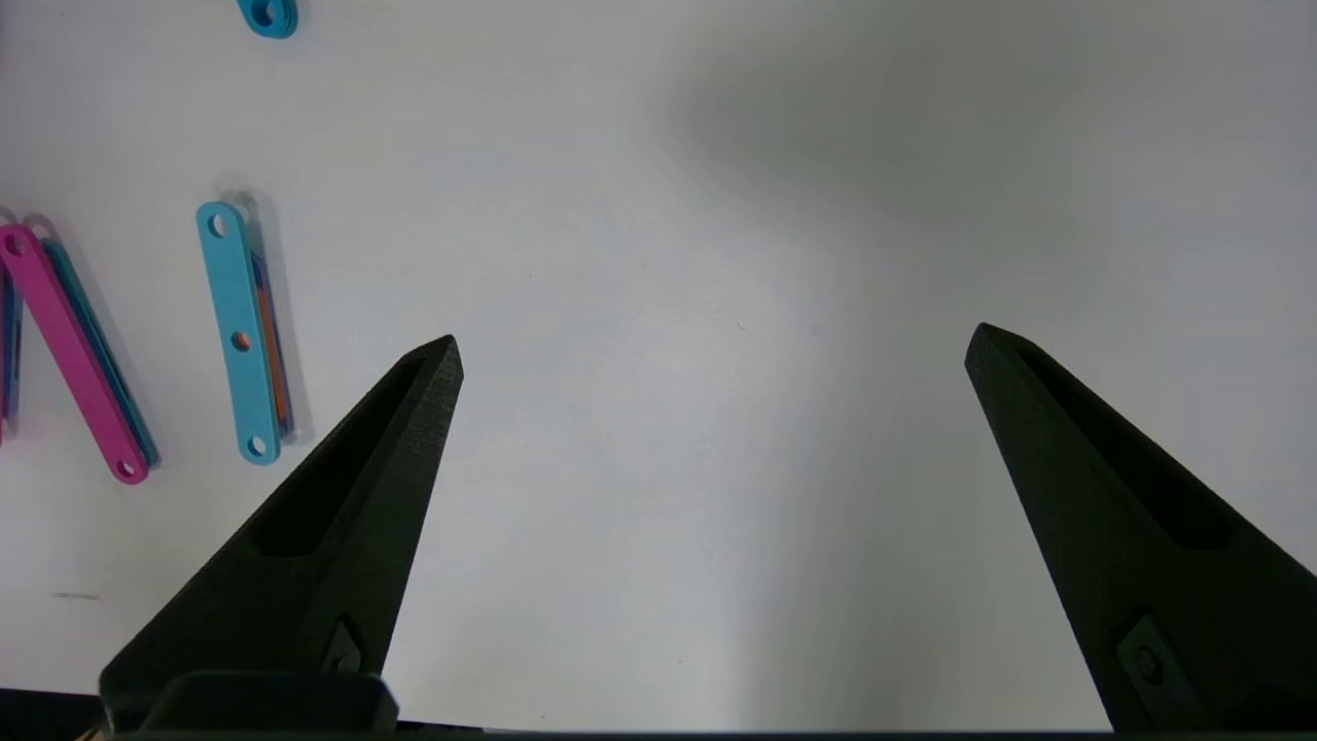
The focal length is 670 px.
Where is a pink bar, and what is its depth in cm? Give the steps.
Location: (21, 245)
Endpoints: (7, 225), (136, 483)
Span in the image = √((136 − 7)² + (483 − 225)²) = 288 px
Actual span ≈ 12.8 cm
Distance = focal length × actual span ÷ span in the image = 670 × 12.8 ÷ 288 = 29.8 cm
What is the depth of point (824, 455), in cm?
27.0
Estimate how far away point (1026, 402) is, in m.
0.104
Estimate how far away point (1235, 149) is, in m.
0.216
